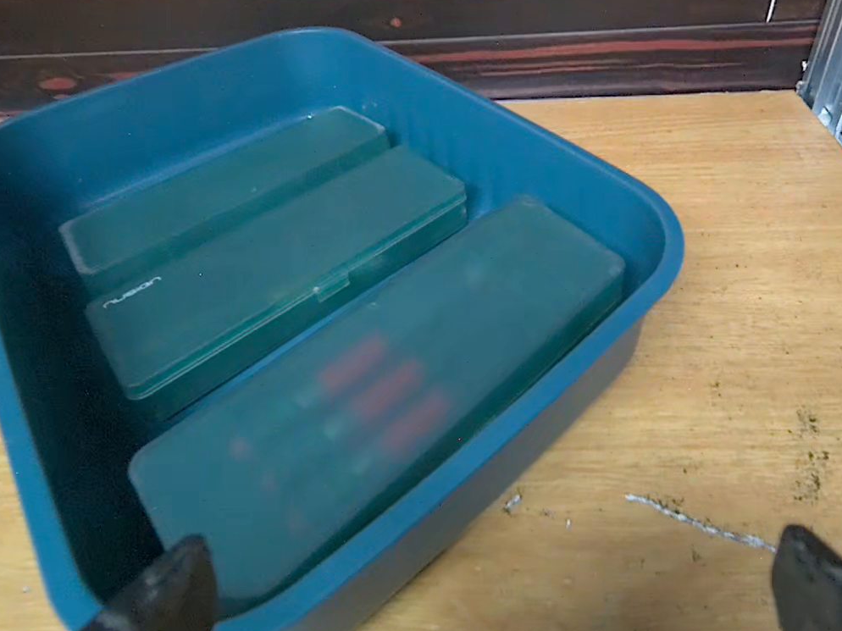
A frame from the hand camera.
Q: find the forward offset of the blue tray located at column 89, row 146 from the fingertips along the gripper's pointing direction
Options: 47cm | 77cm | 29cm
A: 29cm
Q: Say whether the arm needs to shift left or right to align with the blue tray.
Options: left | right
A: left
